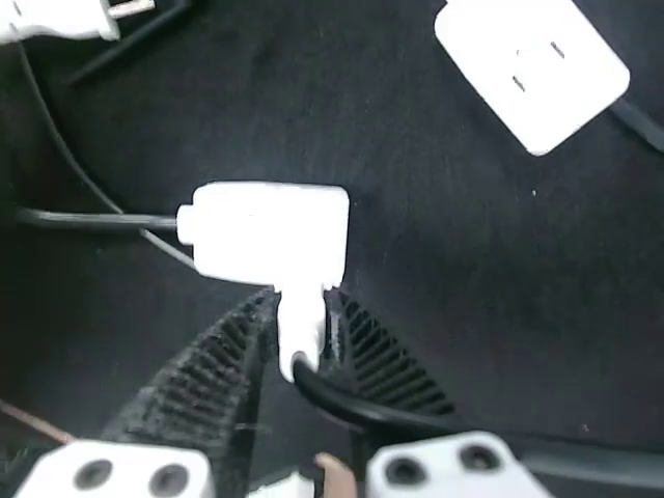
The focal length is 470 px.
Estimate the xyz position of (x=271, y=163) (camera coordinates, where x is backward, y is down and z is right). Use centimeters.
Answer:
(-15.9, -2.7, -1.8)

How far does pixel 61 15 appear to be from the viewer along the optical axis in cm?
13.9

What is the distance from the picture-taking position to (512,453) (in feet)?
0.251

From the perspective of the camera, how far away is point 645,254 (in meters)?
0.162

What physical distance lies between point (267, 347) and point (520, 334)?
3.95 inches

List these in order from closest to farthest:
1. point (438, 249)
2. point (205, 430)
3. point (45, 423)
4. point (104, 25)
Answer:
point (205, 430), point (104, 25), point (438, 249), point (45, 423)

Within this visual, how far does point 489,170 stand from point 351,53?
59mm

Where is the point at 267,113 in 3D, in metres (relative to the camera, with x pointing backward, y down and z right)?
(-0.154, -0.042, -0.019)

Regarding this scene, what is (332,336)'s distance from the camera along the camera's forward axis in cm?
12.0

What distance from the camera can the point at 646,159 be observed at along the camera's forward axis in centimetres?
15.4

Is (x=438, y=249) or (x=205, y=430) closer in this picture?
(x=205, y=430)

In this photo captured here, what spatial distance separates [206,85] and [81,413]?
0.136 metres

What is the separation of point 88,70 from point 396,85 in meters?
0.100

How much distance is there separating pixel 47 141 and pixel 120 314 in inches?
2.57

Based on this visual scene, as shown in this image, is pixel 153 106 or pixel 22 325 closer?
pixel 153 106

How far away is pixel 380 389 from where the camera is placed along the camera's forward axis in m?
0.095

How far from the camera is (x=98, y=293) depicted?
17.3 centimetres

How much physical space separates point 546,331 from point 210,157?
0.438 feet

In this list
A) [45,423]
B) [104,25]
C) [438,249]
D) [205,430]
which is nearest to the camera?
[205,430]

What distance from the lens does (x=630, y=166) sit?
155mm

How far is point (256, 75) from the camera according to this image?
0.497 feet

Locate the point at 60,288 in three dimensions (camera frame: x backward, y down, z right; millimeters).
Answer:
(-173, 17, -97)

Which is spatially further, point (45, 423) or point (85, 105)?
point (45, 423)
